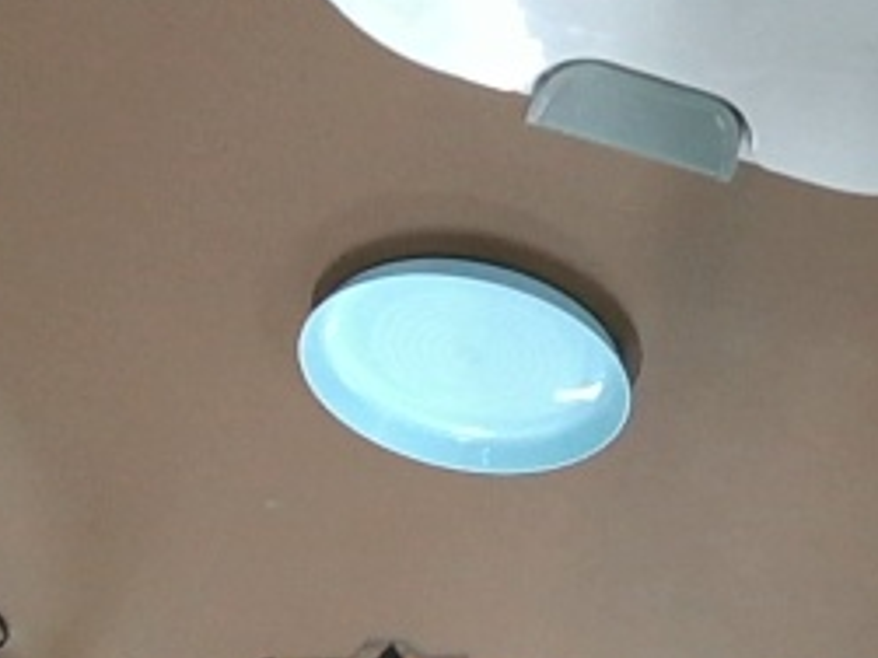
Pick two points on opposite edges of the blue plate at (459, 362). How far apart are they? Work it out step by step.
Physical size ~ 18.3 cm
Edge pixels: (302, 333), (628, 398)
Apparent size = sqrt((628 - 302)**2 + (398 - 333)**2) = 332 px
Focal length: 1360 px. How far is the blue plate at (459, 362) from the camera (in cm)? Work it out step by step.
Depth = focal length * physical size / apparent size = 1360 * 18.3 / 332 = 75.0 cm
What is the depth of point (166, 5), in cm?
59.3
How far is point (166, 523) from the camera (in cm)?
96.8
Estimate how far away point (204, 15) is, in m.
0.596
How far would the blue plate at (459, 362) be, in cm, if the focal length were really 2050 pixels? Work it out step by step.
Depth = focal length * physical size / apparent size = 2050 * 18.3 / 332 = 113.0 cm
